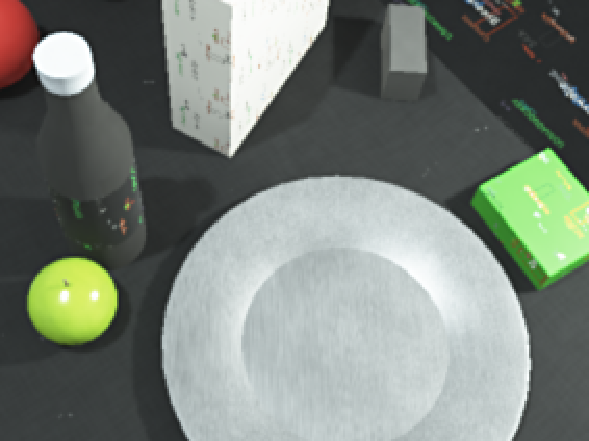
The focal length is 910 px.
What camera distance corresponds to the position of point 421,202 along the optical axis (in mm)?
722

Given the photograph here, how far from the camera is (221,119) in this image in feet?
2.309

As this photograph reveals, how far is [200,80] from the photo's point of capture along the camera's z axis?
672 millimetres

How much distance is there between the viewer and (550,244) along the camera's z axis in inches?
27.53

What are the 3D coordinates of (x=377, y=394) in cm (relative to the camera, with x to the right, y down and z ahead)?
(6.0, 12.4, 66.4)

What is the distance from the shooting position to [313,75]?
2.594 feet

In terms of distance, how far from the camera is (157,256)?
704 mm

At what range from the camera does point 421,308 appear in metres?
0.695

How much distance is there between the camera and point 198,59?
0.650 metres

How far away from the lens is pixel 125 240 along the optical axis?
2.180 feet

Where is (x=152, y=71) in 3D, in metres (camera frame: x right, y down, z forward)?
(-0.122, -0.128, 0.781)

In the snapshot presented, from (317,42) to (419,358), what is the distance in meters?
0.299

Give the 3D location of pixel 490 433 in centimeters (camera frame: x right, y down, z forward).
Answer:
(13.6, 14.8, 64.6)
